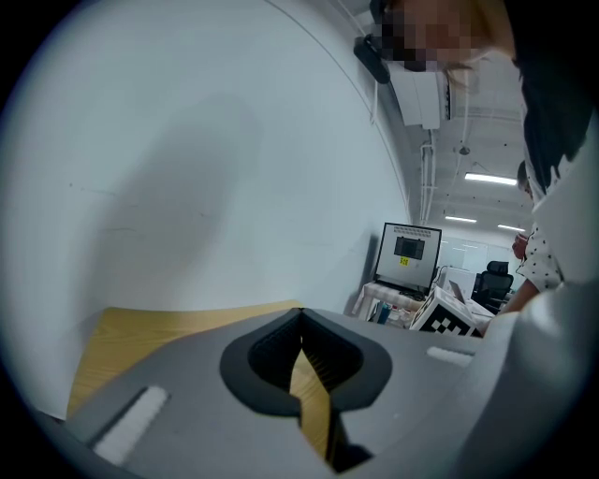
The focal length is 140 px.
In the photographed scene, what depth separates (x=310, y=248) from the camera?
0.589m

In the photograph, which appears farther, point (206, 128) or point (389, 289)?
point (389, 289)

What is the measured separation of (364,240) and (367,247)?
108 mm

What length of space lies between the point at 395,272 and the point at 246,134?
1.155m

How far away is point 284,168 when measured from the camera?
442 mm

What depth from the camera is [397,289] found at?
858 millimetres

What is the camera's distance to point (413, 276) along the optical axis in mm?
813

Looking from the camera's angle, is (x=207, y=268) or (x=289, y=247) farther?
(x=289, y=247)

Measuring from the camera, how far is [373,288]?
0.871 m

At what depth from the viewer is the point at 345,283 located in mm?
892

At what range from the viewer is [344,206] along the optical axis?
73.5 centimetres

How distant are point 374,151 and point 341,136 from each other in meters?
0.583

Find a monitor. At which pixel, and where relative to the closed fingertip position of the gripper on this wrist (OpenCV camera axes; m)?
(409, 254), offset (0.768, 0.060, 0.737)

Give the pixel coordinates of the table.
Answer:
(141, 327)

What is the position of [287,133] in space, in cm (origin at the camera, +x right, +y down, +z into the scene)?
(-4.0, -36.7, 42.3)

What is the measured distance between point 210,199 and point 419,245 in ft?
3.848

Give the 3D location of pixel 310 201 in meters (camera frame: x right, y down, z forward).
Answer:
(0.044, -0.148, 0.547)

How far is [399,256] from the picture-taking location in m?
0.893

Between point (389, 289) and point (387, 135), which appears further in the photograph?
point (387, 135)
